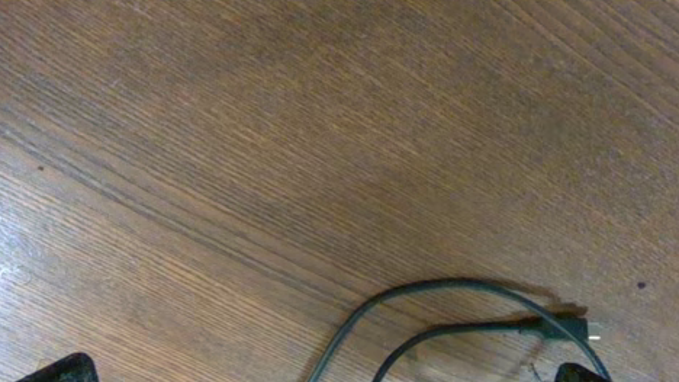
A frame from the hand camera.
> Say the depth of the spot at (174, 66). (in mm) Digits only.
212
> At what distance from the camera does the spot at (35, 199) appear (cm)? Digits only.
22
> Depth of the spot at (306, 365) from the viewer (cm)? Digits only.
24
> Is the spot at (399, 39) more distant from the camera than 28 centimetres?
No
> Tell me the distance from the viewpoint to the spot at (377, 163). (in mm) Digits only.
224
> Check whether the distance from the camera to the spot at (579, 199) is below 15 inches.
Yes
